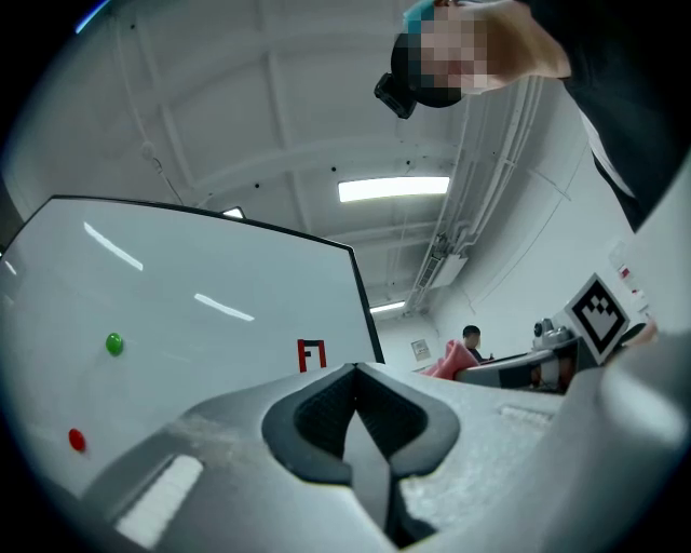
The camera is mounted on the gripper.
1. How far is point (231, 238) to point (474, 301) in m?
Just about 3.77 metres.
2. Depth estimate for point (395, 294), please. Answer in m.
4.05 metres from the camera.
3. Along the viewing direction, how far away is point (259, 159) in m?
Maybe 1.65 metres.
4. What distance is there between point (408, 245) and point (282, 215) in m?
approx 2.27 metres
